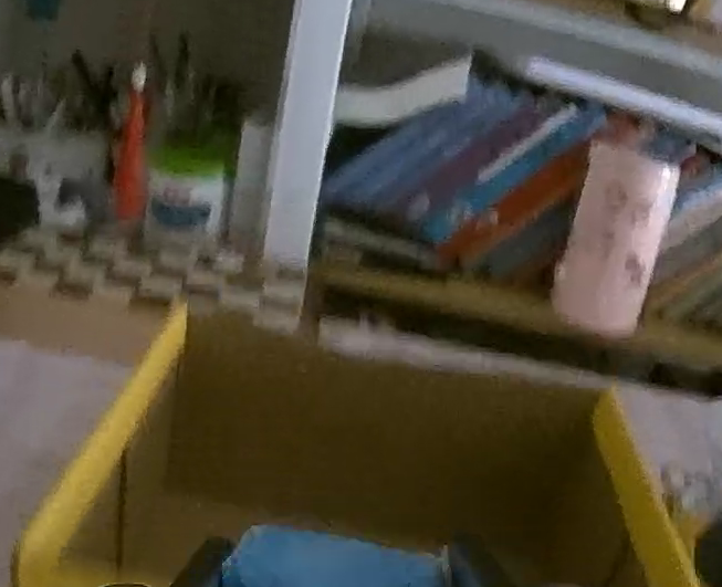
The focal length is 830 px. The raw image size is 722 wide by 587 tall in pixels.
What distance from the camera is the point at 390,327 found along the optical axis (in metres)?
0.81

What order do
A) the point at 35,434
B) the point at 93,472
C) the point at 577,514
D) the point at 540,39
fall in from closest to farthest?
the point at 93,472
the point at 577,514
the point at 35,434
the point at 540,39

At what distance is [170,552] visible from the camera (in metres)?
0.41

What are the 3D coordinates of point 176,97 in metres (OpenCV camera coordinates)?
(-0.201, -0.216, 0.874)

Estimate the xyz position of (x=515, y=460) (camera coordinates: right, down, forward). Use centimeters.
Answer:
(8.5, 9.0, 43.8)

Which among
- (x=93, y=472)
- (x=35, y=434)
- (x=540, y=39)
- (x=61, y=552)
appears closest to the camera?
(x=61, y=552)

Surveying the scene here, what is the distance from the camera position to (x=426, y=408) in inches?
17.01

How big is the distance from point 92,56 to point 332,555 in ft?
3.08

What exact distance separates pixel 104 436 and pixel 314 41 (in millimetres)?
446

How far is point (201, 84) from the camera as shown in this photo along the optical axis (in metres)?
0.90

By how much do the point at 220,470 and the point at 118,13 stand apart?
676mm

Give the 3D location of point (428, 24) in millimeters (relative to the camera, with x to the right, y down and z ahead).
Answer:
(76, -302, 892)

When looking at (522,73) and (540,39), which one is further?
(540,39)

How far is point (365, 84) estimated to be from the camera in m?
0.72

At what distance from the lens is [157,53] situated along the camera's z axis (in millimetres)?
896

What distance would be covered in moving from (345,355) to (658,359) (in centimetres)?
49.6

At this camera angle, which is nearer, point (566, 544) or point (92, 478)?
point (92, 478)

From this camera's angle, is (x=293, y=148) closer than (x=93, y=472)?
No

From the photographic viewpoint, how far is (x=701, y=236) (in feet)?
2.57

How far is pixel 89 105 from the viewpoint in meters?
0.86

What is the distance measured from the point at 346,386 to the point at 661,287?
488 millimetres

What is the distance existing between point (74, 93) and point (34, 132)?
0.200ft

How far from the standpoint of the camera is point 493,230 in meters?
0.79
